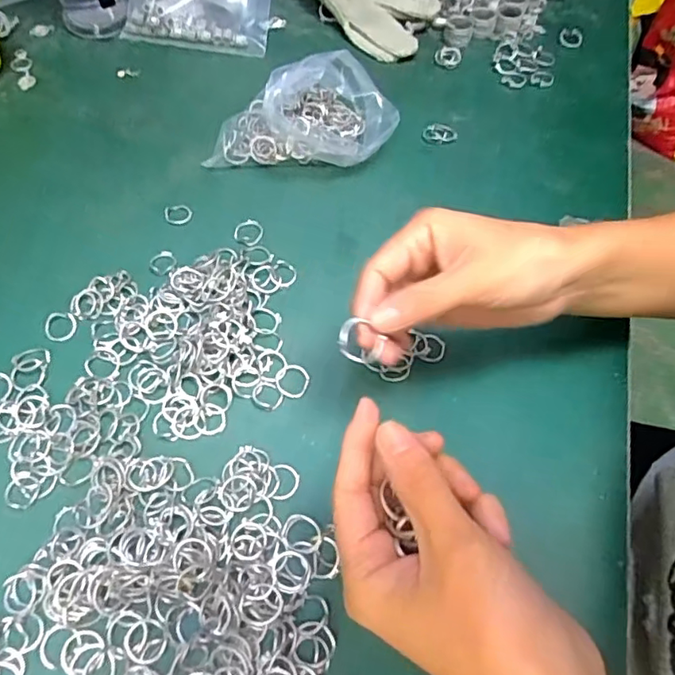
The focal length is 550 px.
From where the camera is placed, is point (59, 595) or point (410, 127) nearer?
point (59, 595)

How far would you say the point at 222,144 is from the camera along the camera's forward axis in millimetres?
463

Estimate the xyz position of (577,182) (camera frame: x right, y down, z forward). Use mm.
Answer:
(196, -127, 462)

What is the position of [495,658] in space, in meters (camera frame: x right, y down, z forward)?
(0.048, 0.099, 0.169)

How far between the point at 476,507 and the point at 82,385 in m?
0.256

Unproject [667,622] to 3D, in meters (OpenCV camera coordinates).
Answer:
(0.171, 0.149, 0.289)

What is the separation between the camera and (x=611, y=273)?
29.7 centimetres

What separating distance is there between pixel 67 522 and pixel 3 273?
0.662 feet

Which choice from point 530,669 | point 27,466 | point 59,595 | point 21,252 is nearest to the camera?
point 530,669

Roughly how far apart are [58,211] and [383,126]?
0.270 m

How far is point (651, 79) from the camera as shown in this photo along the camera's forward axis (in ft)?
4.980

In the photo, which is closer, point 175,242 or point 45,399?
point 45,399

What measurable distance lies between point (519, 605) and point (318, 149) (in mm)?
371

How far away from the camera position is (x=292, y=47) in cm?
56.4

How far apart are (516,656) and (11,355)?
1.120 ft

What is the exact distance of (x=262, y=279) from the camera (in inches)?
15.72

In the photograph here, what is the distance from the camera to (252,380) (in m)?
0.358

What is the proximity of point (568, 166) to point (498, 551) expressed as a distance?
378 mm

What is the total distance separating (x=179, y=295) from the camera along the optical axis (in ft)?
1.251

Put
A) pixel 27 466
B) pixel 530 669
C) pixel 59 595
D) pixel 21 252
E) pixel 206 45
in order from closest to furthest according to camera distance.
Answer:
1. pixel 530 669
2. pixel 59 595
3. pixel 27 466
4. pixel 21 252
5. pixel 206 45

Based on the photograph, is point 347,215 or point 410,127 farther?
point 410,127

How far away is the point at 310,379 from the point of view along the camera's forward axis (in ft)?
1.185

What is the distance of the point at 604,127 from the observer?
50.2 cm
